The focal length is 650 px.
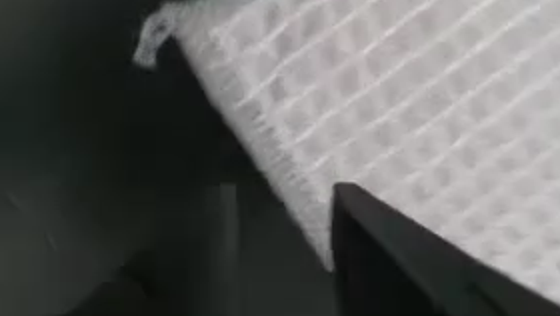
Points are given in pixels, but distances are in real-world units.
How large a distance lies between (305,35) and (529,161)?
0.061 meters

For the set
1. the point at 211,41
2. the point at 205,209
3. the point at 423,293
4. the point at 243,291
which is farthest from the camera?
the point at 243,291

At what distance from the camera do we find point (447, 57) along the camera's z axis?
0.465 ft

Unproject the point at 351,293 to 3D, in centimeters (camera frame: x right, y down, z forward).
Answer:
(1.0, 1.9, 9.5)

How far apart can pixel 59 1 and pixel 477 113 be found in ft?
0.305

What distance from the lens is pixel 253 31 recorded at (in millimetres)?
130

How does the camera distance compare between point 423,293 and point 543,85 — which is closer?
point 423,293

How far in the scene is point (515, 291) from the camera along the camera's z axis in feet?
0.238

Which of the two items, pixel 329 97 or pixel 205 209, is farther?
pixel 329 97

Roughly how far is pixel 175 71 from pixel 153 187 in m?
0.026

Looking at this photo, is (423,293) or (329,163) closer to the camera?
(423,293)

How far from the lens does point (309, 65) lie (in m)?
0.134

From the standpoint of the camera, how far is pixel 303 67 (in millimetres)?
134

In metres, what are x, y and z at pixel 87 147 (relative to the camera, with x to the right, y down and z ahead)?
(-0.041, -0.002, 0.133)

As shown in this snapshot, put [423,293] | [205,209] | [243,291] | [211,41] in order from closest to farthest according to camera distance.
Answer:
[423,293] → [205,209] → [211,41] → [243,291]

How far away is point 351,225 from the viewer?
0.093 metres

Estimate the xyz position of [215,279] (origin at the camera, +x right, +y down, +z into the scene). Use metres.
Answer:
(-0.007, 0.014, 0.074)

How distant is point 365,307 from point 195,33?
6.5 cm

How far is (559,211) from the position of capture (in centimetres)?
15.9

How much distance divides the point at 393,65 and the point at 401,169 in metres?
0.023

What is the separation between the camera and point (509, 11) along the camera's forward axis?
0.142m

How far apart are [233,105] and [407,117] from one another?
0.126ft

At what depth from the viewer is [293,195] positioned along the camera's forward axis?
0.142m
